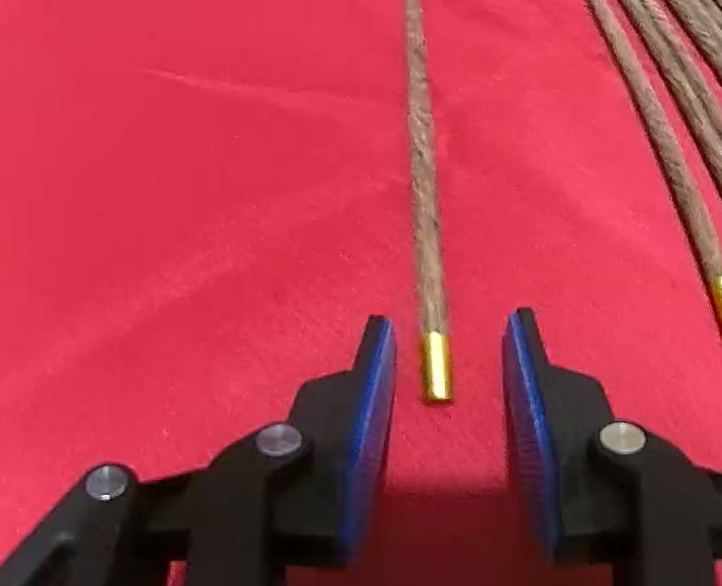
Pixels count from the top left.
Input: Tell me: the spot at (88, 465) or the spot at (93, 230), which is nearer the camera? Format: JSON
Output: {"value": "spot at (88, 465)"}
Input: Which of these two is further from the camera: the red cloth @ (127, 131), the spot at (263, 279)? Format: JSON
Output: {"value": "red cloth @ (127, 131)"}
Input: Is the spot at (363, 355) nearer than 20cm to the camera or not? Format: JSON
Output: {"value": true}
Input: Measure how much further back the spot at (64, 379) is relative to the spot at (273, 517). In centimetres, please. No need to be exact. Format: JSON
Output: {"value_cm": 7}
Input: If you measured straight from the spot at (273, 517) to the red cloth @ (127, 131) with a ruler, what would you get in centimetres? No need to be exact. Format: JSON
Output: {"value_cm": 16}
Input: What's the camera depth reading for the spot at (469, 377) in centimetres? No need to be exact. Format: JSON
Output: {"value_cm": 13}
